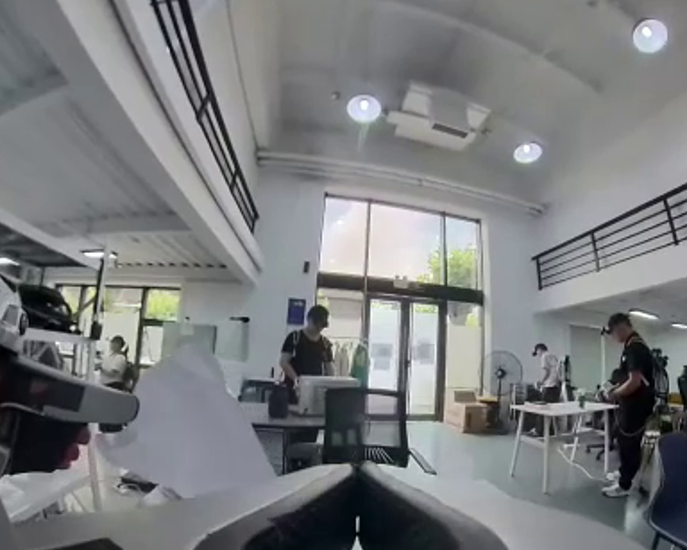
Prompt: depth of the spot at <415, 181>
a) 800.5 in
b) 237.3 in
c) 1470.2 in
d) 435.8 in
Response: b

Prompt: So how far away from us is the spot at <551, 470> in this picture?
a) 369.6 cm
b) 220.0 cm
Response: b

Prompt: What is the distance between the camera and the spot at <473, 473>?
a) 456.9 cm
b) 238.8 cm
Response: b

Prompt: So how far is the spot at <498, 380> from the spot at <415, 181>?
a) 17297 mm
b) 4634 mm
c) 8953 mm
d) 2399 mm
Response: b

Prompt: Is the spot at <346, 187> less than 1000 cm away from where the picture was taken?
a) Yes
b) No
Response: a

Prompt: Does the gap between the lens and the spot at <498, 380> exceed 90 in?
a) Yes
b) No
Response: a

